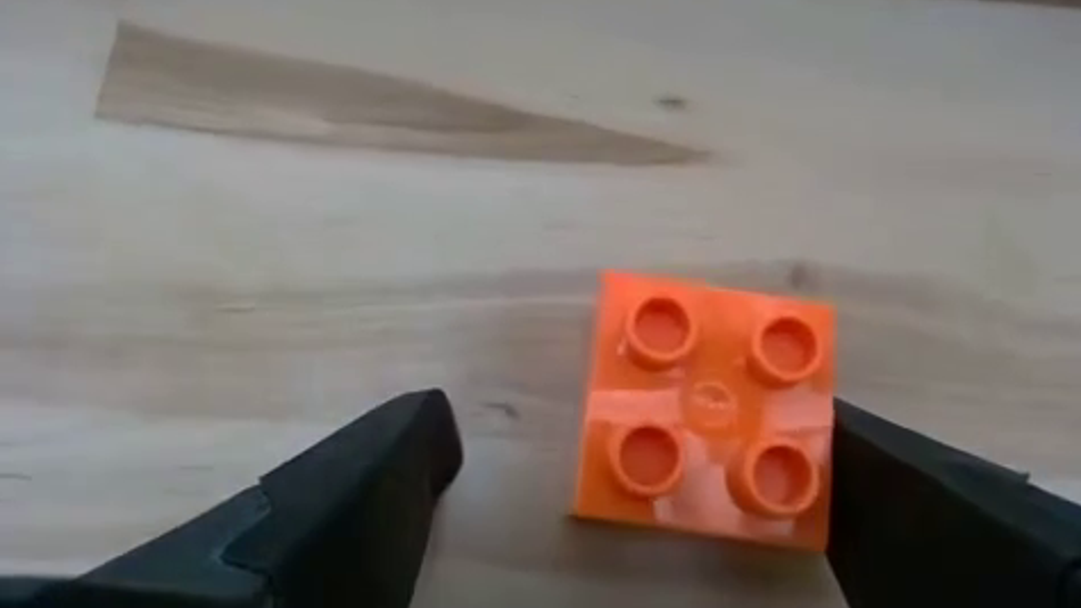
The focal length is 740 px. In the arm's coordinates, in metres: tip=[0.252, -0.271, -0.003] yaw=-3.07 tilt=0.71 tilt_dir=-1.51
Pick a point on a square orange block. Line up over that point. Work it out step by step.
Square orange block: pixel (708, 411)
Spot straight below the gripper: (628, 418)
Offset right in the image ≈ 0.009 m
Offset up in the image ≈ -0.002 m
Image right, in the arm's axes = (cos(yaw), sin(yaw)) = (cos(-3.07), sin(-3.07)) = (-0.997, -0.072)
Image up, in the arm's axes = (-sin(yaw), cos(yaw)) = (0.072, -0.997)
Move = offset right × image right + offset up × image up = 0.009 × (-0.997, -0.072) + (-0.002) × (0.072, -0.997) = (-0.009, 0.001) m
Target = tip + move = (0.252, -0.271) + (-0.009, 0.001) = (0.243, -0.270) m
Distance to move = √((-0.009)² + 0.001²) = 0.009 m
Already lined up (within 0.02 m)? 0.009 < 0.02, so yes
